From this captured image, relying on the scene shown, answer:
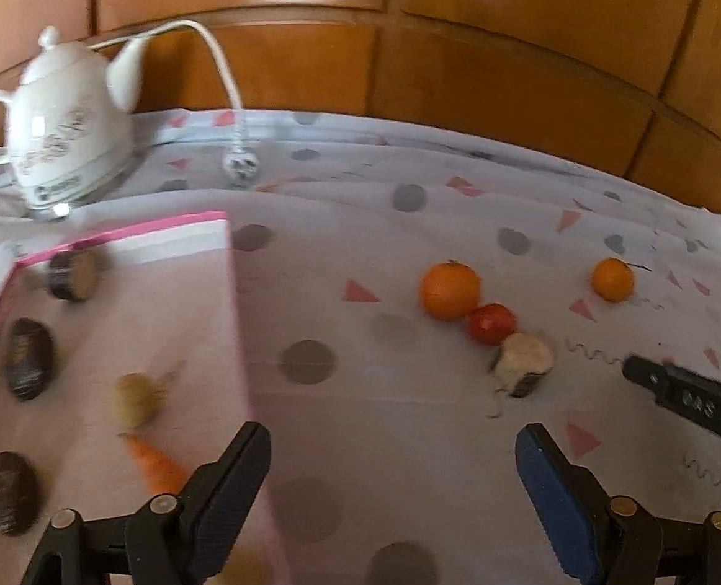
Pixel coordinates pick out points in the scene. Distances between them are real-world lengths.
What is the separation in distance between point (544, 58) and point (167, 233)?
0.45 m

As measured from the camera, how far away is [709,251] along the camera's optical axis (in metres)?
0.34

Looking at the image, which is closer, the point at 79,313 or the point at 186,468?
the point at 186,468

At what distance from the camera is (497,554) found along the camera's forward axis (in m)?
0.14

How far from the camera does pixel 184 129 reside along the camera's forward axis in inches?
15.24

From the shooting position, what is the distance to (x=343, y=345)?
216mm

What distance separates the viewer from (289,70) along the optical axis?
1.278 feet

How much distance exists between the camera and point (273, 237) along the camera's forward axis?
277 mm

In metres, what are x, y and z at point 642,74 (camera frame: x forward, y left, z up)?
(0.341, -0.364, 0.305)

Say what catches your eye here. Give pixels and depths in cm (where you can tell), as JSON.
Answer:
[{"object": "pink-rimmed tray", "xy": [227, 287]}, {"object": "carrot", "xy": [153, 463], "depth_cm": 13.6}, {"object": "white teapot", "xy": [64, 129]}, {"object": "lone orange", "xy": [612, 280], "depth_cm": 27.4}, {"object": "red fruit", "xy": [492, 324], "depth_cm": 21.7}]

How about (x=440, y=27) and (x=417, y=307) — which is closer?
(x=417, y=307)

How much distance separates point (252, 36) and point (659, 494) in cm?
56.2

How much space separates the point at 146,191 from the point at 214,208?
0.338 feet

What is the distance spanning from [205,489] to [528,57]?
0.50m

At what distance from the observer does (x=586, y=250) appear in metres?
0.33

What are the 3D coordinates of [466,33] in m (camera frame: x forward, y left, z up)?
(0.353, -0.114, 0.303)

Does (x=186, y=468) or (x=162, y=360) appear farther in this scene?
(x=162, y=360)

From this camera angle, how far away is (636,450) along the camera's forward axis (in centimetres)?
18.0
